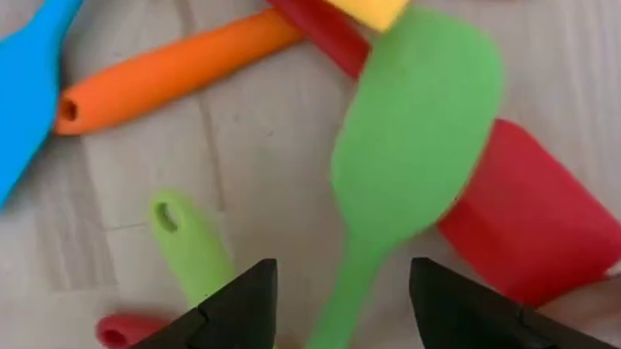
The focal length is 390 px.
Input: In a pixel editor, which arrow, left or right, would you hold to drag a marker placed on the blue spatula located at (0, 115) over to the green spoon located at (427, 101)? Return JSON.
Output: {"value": "right"}
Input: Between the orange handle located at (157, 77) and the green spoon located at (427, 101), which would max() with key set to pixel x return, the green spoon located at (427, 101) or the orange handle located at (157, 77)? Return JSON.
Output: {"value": "the green spoon"}
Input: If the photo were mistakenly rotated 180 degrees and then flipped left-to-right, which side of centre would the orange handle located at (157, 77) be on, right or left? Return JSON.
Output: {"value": "left"}
